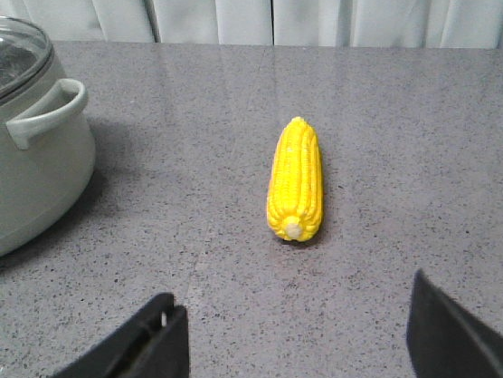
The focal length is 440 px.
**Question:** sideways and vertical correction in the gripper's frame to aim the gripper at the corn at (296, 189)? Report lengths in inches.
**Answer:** Move 0.1 in right and 2.2 in down.

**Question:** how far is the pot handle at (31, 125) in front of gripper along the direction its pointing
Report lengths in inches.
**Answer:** 9.0 in along the approach axis.

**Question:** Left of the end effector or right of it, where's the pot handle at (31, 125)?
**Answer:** My answer: left.

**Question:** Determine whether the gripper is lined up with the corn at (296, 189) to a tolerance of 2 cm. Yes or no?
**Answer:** No

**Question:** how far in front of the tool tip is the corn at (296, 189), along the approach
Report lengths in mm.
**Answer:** 263 mm or so.

